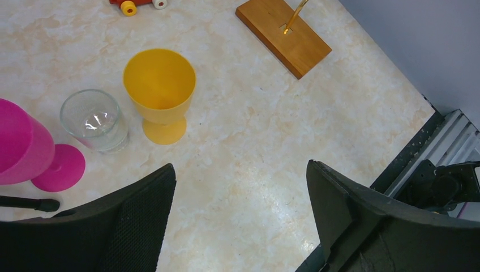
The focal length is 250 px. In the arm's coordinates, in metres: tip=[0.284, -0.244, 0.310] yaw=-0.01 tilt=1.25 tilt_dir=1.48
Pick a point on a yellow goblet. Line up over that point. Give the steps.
Yellow goblet: at (161, 85)
Going straight down, the gripper lands at: (202, 208)
Offset right in the image: about -0.081 m
Offset up in the image: about 0.163 m
Image right, in the arm's axes = (cos(yaw), sin(yaw)) = (cos(-0.01), sin(-0.01)) = (1.000, -0.010)
Image up, in the arm's axes = (-sin(yaw), cos(yaw)) = (0.010, 1.000)
Move = offset right * image right + offset up * image up = -0.081 * (1.000, -0.010) + 0.163 * (0.010, 1.000) = (-0.079, 0.164) m
New position = tip + move = (0.284, -0.244) + (-0.079, 0.164) = (0.205, -0.080) m
Distance to move = sqrt((-0.079)^2 + 0.164^2) = 0.182 m
Lined up already (within 0.02 m)? 0.182 >= 0.02, so no
